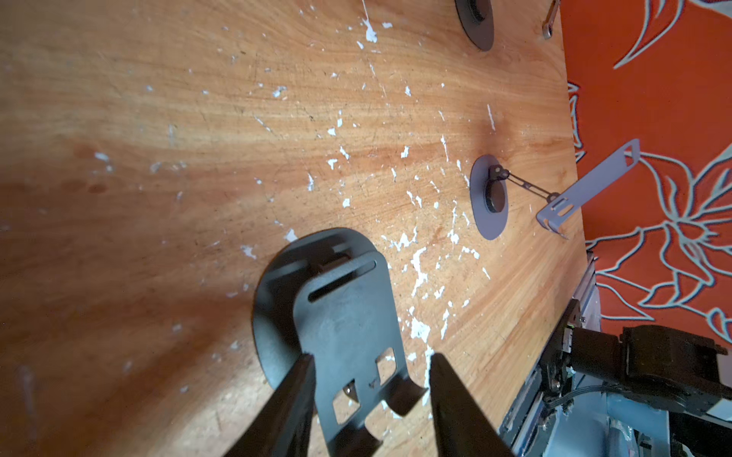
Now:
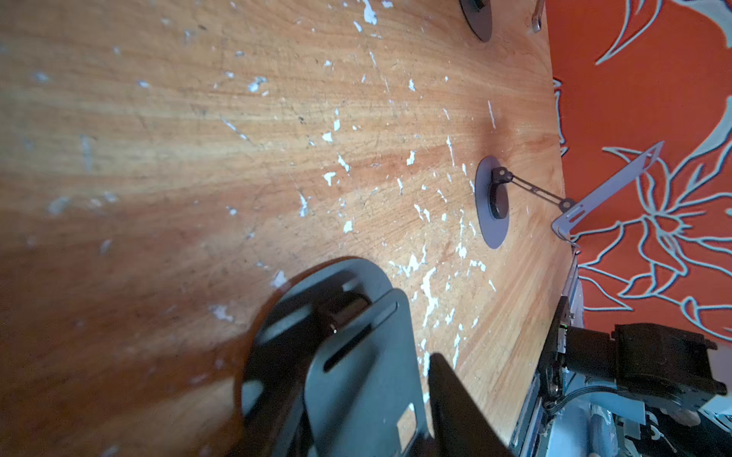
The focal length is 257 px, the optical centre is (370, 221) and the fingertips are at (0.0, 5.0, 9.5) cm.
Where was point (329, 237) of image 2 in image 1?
[330, 209]
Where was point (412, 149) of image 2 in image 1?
[406, 144]
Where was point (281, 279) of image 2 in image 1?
[292, 235]
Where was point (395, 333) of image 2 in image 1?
[373, 286]
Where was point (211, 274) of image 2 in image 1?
[243, 224]
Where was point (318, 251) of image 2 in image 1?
[321, 219]
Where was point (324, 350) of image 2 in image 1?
[309, 285]
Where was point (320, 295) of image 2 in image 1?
[317, 251]
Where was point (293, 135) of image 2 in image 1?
[305, 129]
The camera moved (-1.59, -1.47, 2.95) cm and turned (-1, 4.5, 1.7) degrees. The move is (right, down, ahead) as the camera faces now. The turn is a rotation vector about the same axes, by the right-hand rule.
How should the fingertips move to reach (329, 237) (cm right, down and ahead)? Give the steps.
Match in image 1: (330, 209)
Lens distortion: small
Corrected for the turn = (330, 209) rotated by (1, -4.5, -1.7) degrees = (309, 206)
Shift in y = 206 - 237 = -31 px
Pixels from centre = 206 - 221 = -15 px
Depth = (focal length * move down - pixels from centre * move ahead) / shift = (257 * (-1.47) - (-15) * 2.95) / (-31) = (-377.79 - (-44.25)) / (-31) = -333.54 / (-31) = 10.8 cm
Right of the camera = (x - centre x) * depth / focal length = (329 - 370) * 10.8 / 257 = -1.7 cm
Down from the camera = (y - centre y) * depth / focal length = (237 - 221) * 10.8 / 257 = 0.7 cm
From the fingertips = (right, down, depth) - fingertips = (-1.7, 0.7, 10.8) - (0.0, 5.0, 9.5) = (-1.7, -4.3, 1.3) cm
Between the fingers? no
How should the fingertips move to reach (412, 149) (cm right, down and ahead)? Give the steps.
Match in image 1: (406, 144)
Lens distortion: small
Corrected for the turn = (406, 144) rotated by (1, -4.5, -1.7) degrees = (383, 139)
Shift in x = 383 - 412 = -29 px
Pixels from centre = 383 - 370 = 13 px
Depth = (focal length * move right - pixels from centre * move ahead) / shift = (257 * (-1.59) - 13 * 2.95) / (-29) = (-408.63 - 38.35) / (-29) = -446.98 / (-29) = 15.4 cm
Right of the camera ~ 2.5 cm
Down from the camera ~ -4.0 cm
From the fingertips = (right, down, depth) - fingertips = (2.5, -4.0, 15.4) - (0.0, 5.0, 9.5) = (2.5, -9.0, 5.9) cm
Between the fingers? no
